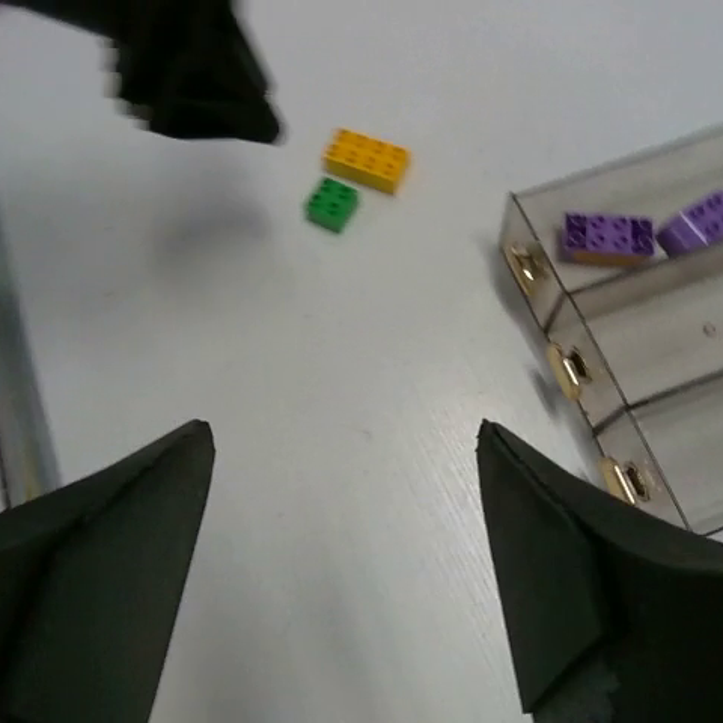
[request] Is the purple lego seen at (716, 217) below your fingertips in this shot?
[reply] no
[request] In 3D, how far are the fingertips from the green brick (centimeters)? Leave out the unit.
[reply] 33.5
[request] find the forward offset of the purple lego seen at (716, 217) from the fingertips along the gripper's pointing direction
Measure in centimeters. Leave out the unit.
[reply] 27.4
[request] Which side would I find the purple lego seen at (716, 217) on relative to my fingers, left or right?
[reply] right
